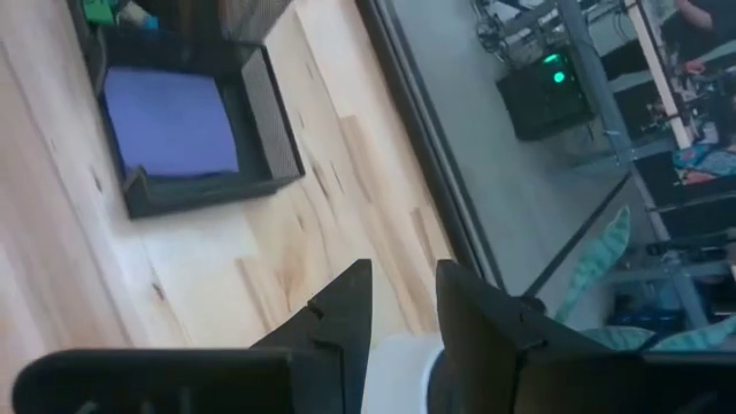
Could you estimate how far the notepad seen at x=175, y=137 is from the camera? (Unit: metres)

0.254 m, roughly.

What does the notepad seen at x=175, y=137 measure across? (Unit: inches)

Roughly 3.0 in.

